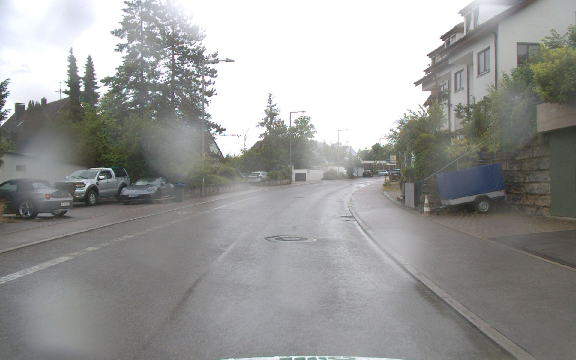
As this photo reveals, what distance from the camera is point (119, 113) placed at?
31515mm

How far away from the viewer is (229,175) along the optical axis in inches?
1495

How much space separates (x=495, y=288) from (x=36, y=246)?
9.09 metres

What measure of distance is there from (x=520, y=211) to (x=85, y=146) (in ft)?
79.9

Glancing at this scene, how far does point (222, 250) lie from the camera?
408 inches

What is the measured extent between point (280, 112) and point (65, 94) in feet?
79.0

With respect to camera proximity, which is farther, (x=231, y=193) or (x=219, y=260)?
(x=231, y=193)

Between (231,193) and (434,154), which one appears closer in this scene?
(434,154)

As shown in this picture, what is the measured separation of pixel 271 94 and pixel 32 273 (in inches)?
2106

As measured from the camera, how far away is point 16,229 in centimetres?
1298

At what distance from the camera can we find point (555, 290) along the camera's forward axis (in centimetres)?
638

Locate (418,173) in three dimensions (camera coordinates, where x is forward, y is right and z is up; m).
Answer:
(21.41, 5.56, 0.14)

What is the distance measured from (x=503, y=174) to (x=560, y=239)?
25.3ft

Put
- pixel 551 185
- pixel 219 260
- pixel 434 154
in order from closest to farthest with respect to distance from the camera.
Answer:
1. pixel 219 260
2. pixel 551 185
3. pixel 434 154

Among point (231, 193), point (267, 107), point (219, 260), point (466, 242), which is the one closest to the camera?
point (219, 260)

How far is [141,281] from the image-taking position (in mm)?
7085

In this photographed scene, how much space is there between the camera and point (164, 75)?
35.7 metres

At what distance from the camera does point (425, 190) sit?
63.4ft

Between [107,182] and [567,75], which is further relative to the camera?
[107,182]

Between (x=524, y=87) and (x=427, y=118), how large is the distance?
5.58m

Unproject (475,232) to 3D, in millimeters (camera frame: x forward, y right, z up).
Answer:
(12952, 4896, -1412)

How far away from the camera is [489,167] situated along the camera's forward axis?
17637mm

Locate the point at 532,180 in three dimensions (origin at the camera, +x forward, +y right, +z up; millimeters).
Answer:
(16459, 8162, -104)
